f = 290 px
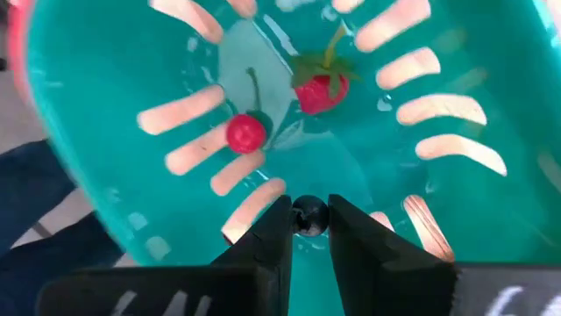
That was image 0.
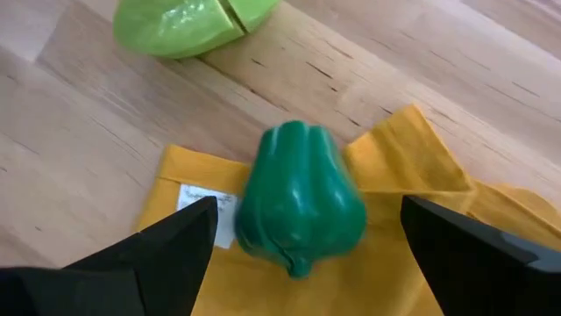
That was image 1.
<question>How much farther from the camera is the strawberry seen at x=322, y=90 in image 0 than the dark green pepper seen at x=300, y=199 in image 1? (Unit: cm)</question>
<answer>6 cm.</answer>
